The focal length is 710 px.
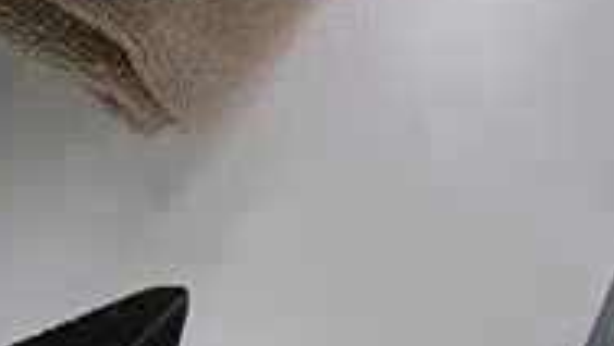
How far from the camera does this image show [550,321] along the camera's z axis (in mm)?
385

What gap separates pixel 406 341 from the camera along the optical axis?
1.074ft

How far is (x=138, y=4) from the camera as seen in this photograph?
21.6cm

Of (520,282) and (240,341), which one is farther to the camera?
(520,282)

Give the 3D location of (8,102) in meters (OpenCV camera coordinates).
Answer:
(-0.084, -0.021, 0.224)

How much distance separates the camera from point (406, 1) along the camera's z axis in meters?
0.29

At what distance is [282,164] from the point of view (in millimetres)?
277

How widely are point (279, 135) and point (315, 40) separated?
3.9cm

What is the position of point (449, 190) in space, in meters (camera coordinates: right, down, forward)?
(0.066, 0.008, 0.326)

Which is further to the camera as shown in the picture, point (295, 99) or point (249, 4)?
point (295, 99)

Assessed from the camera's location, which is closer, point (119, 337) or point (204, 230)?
point (119, 337)

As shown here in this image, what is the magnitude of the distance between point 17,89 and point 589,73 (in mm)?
279

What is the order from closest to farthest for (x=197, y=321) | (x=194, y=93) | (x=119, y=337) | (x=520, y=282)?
(x=119, y=337) < (x=194, y=93) < (x=197, y=321) < (x=520, y=282)

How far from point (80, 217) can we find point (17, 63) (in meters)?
0.05

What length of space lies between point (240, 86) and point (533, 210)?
183mm

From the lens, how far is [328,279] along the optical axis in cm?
29.8

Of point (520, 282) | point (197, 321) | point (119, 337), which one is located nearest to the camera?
point (119, 337)

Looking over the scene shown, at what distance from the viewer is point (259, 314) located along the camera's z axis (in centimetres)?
28.4

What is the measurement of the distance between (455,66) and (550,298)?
0.15 meters

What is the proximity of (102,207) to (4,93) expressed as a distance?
45mm

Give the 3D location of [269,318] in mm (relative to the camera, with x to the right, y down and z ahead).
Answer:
(-13, 56, 286)

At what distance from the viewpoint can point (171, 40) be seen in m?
0.22

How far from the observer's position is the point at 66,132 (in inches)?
9.23
